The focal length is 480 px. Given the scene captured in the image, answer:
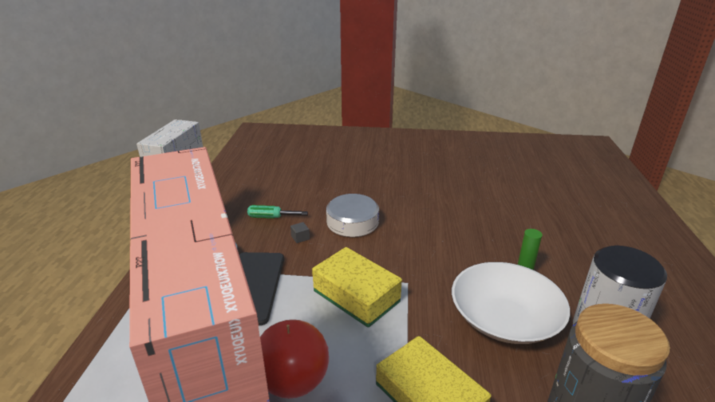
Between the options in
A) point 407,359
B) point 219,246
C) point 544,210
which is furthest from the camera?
point 544,210

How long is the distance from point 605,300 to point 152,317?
0.49 meters

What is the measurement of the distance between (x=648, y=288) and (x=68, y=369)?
64.1 centimetres

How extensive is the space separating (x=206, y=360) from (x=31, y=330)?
205.8cm

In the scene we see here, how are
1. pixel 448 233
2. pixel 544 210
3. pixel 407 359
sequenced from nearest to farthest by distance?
1. pixel 407 359
2. pixel 448 233
3. pixel 544 210

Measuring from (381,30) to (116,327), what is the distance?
1336 millimetres

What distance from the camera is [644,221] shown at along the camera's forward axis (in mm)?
806

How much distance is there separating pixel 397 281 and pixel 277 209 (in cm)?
27.8

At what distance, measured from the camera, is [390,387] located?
50.2 centimetres

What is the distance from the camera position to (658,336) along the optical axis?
1.349ft

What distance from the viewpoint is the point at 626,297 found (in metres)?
0.52

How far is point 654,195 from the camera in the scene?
87.8cm

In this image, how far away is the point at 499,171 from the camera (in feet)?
3.15

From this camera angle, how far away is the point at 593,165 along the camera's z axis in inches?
38.60

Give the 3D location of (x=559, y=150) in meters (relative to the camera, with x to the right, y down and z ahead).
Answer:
(0.436, -0.109, 1.041)

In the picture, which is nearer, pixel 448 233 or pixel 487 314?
pixel 487 314

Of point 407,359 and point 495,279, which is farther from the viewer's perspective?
point 495,279

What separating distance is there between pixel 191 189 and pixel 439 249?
49.7 centimetres

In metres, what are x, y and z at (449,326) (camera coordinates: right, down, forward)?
(0.115, 0.157, 0.603)

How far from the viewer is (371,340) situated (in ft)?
1.90

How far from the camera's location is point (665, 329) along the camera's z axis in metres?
0.60

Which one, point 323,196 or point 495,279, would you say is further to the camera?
point 323,196

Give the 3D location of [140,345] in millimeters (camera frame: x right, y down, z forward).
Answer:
(-89, 60, 199)
